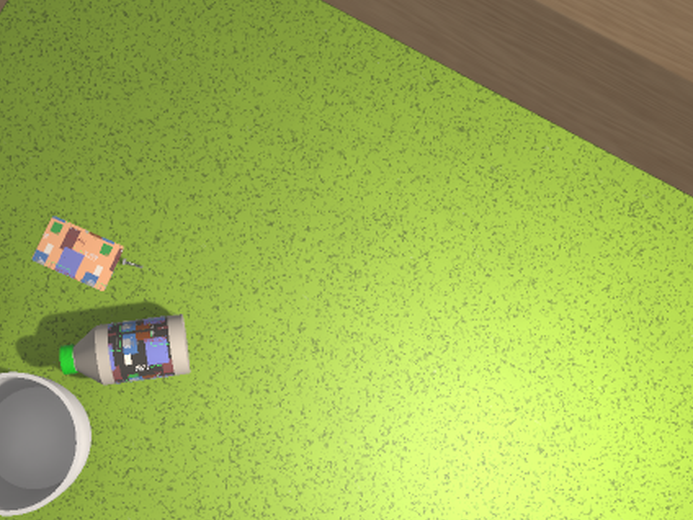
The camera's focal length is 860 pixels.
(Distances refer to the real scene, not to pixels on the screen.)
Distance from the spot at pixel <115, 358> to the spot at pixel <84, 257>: 135 millimeters
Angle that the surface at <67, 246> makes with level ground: 0 deg
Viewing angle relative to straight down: 12 deg
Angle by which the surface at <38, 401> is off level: 0 deg
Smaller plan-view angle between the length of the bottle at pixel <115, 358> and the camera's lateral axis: 9 deg
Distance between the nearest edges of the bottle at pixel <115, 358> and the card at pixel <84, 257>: 46 millimeters
